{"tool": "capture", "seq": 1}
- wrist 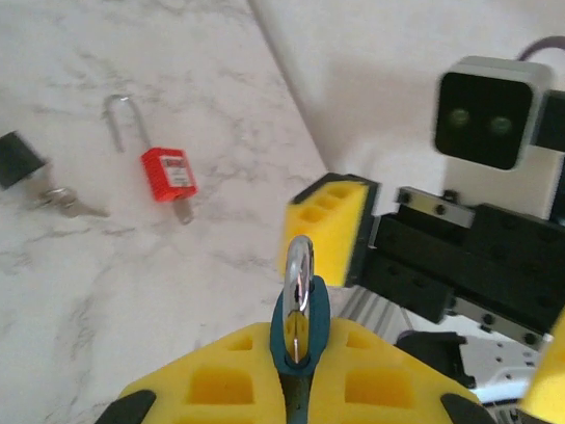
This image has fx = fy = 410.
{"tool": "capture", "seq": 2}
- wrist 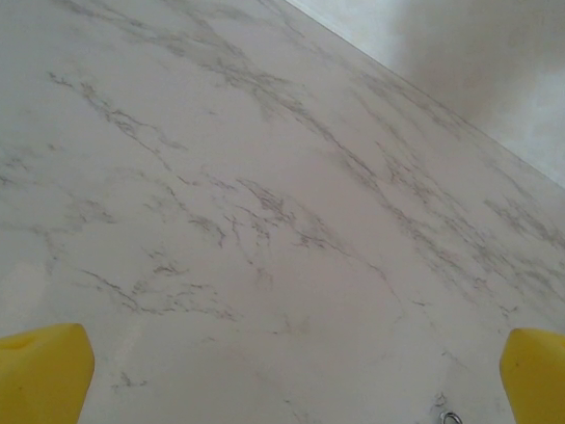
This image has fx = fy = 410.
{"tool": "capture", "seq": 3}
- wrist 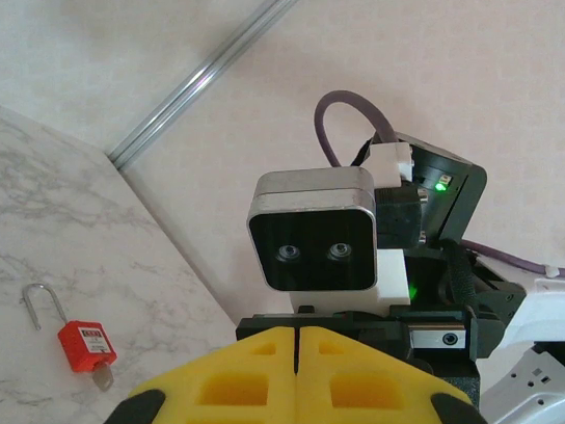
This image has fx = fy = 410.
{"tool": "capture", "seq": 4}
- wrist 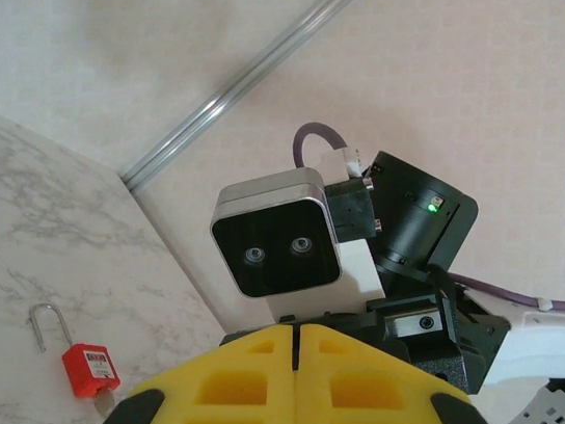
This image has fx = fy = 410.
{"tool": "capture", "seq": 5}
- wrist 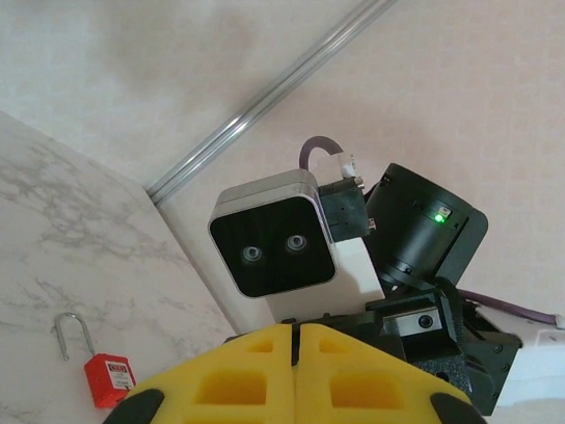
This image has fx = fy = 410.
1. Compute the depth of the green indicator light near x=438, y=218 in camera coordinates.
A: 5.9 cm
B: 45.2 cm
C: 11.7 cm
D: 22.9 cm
D
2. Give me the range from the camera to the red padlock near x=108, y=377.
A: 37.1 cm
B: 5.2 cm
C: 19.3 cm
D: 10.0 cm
A
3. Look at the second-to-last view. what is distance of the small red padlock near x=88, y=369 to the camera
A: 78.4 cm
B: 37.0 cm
B
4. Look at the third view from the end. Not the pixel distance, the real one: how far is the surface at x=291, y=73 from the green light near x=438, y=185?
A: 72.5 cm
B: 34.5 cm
A
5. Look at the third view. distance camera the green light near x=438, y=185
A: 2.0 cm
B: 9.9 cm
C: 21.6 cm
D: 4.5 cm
C
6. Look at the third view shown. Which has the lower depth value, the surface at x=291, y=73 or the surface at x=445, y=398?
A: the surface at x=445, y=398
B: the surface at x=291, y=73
A
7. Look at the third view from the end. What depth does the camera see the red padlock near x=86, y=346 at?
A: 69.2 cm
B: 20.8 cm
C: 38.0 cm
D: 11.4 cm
C
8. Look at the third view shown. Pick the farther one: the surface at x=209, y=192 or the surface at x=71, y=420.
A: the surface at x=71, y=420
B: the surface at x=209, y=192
B
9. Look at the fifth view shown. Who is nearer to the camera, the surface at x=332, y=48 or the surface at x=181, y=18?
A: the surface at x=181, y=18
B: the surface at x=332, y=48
A
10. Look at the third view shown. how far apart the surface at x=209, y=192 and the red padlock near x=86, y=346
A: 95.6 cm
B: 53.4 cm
B
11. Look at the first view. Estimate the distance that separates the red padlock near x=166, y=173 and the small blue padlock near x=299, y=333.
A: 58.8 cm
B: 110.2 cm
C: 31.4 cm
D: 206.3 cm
C
